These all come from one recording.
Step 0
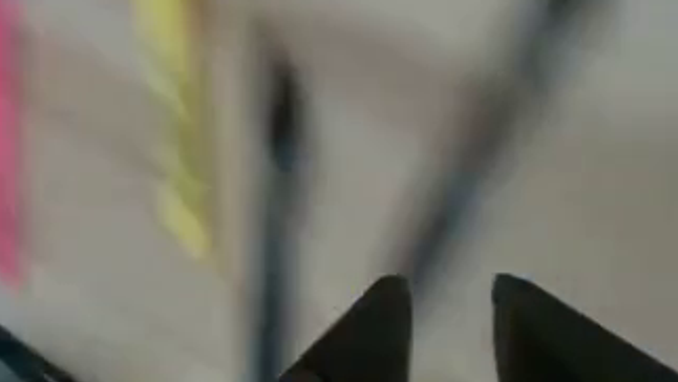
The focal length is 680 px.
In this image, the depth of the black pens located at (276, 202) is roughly 8.6 inches.
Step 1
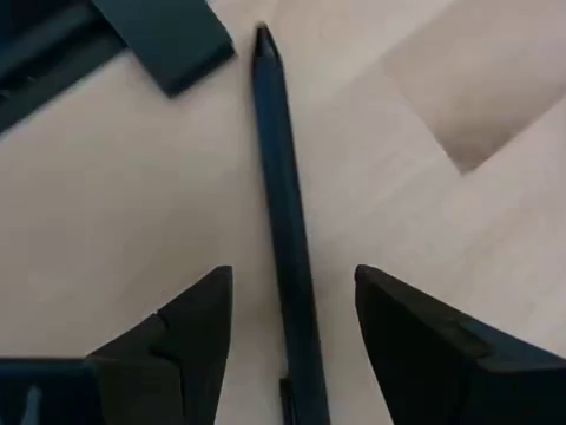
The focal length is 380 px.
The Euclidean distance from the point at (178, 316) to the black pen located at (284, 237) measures 1.8 inches.
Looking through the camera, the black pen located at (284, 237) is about 4.3 inches away.
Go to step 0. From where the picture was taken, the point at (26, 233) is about 11.6 inches away.
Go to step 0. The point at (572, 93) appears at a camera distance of 6.5 inches.
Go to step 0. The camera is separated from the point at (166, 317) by 10.3 inches.
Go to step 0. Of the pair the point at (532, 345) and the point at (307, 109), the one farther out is the point at (307, 109).
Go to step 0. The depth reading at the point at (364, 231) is 8.1 inches.
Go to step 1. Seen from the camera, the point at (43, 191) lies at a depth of 4.0 inches.
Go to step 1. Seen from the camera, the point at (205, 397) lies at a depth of 2.9 inches.
